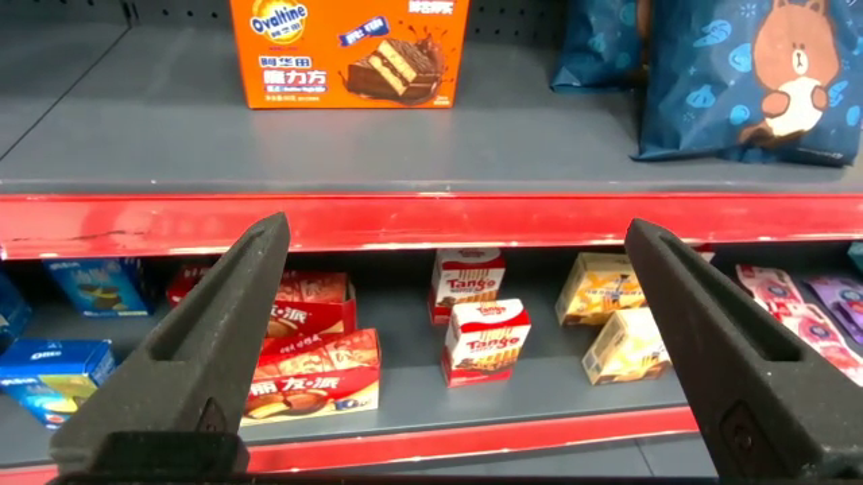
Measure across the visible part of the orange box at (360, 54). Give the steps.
Physical size ≈ 16.1 cm
Opposite edges: (239, 54), (460, 54)
Apparent size = 460 - 239 = 221 px
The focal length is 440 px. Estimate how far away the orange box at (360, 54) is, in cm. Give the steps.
Depth = focal length × physical size / apparent size = 440 × 16.1 / 221 = 32.1 cm
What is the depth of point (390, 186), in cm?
28.5
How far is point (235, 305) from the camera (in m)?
0.087
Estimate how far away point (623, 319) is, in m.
0.591
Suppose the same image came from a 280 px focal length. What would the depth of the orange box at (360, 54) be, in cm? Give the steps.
Depth = focal length × physical size / apparent size = 280 × 16.1 / 221 = 20.4 cm
